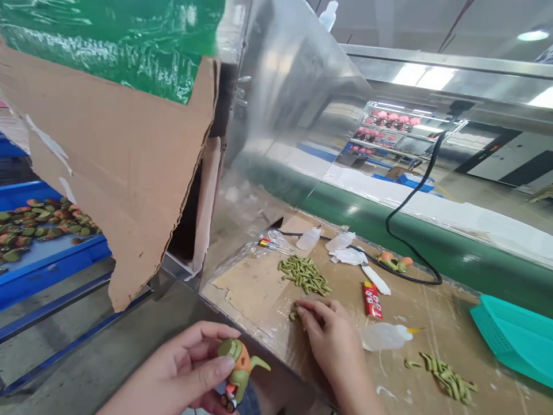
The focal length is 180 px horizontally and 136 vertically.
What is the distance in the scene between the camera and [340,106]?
1.785 ft

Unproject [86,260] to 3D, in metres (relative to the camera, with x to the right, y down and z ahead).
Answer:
(-0.489, 0.184, 0.408)

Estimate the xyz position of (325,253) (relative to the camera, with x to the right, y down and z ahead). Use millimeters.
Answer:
(121, 153, 484)

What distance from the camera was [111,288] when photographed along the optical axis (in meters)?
0.680

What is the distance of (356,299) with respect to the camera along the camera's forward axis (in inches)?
15.38

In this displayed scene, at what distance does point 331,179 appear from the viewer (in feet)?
3.299

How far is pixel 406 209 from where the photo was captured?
951 millimetres

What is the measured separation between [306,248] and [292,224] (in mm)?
109

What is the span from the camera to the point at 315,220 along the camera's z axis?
0.596 meters

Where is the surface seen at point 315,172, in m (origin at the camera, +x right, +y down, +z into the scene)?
(0.210, -0.256, 1.026)

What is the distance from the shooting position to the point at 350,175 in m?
1.108

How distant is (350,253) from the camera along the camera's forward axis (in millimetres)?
484

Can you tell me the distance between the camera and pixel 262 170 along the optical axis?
0.563m
